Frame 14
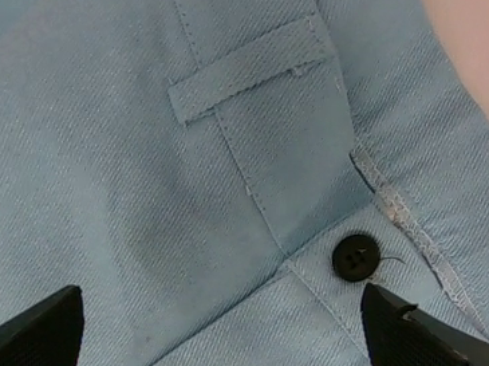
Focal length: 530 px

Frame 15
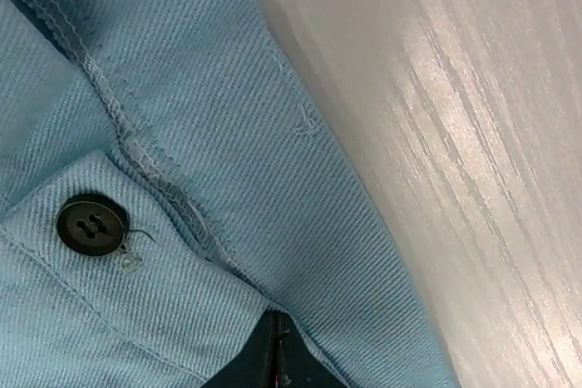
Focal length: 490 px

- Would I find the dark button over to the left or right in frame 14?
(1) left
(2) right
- 2
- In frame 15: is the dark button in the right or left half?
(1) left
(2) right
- 1
